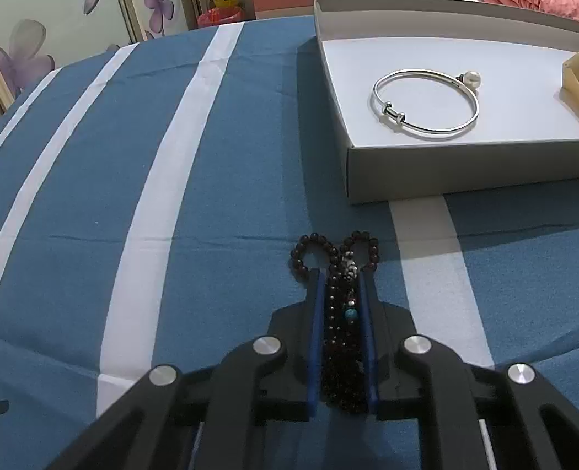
Between the spot at pixel <269, 398> and the spot at pixel <435, 141>, the object deeper in the scene is the spot at pixel <435, 141>.
Between the spot at pixel <123, 241> and the spot at pixel <91, 32>, the object deeper in the scene is the spot at pixel <91, 32>.
Between the spot at pixel <268, 248> and the spot at pixel <438, 303>, the object deeper in the scene is the spot at pixel <268, 248>.
The depth of the spot at pixel <56, 247> is 0.163 m.
